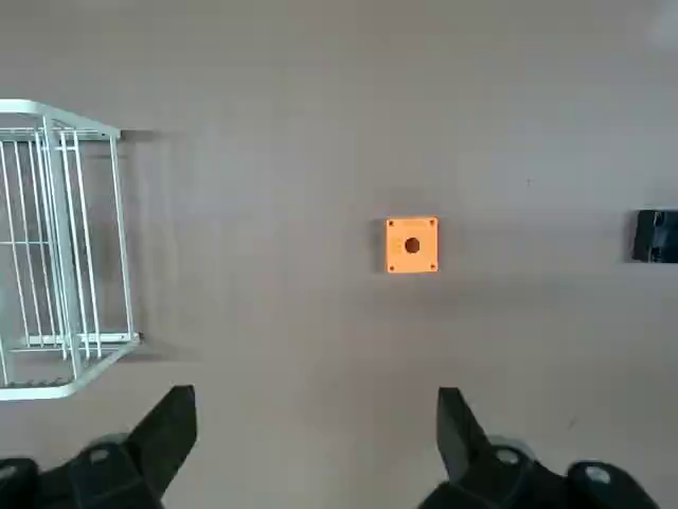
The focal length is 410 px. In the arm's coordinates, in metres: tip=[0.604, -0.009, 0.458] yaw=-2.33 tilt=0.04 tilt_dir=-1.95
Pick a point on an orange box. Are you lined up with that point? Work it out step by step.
Orange box: at (410, 235)
Spot straight below the gripper: (328, 260)
Error right in the picture ≈ 0.116 m
Error up in the picture ≈ 0.038 m
Picture right, in the arm's axes = (cos(yaw), sin(yaw)) = (cos(-2.33), sin(-2.33)) = (-0.688, -0.725)
Picture up, in the arm's axes = (-sin(yaw), cos(yaw)) = (0.725, -0.688)
Move = error right * picture right + error up * picture up = 0.116 * (-0.688, -0.725) + 0.038 * (0.725, -0.688) = (-0.052, -0.110) m
New position = tip + move = (0.604, -0.009) + (-0.052, -0.110) = (0.552, -0.119) m
Length of the move = sqrt((-0.052)^2 + (-0.110)^2) = 0.122 m
Lined up (within 0.02 m)? 0.122 >= 0.02, so no
